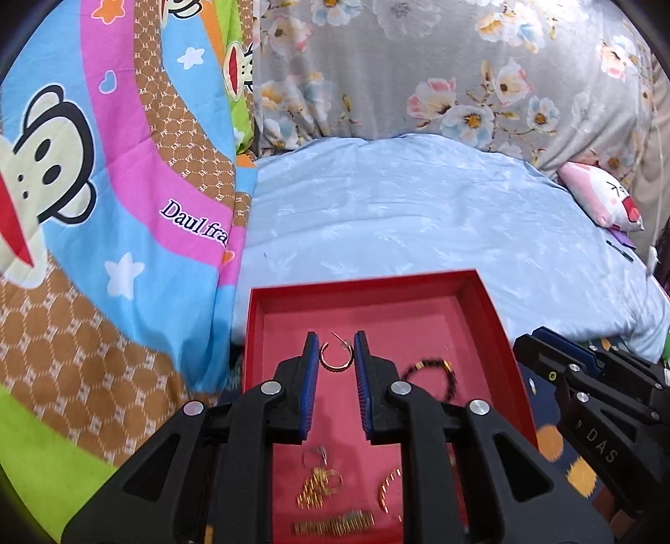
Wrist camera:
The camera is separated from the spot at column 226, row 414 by 7.0 cm.
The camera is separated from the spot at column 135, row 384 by 18.4 cm.
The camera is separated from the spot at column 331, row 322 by 27.2 cm.
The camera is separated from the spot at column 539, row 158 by 74.3 cm.
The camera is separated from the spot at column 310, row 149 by 76.5 cm.
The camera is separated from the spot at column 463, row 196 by 55.1 cm.
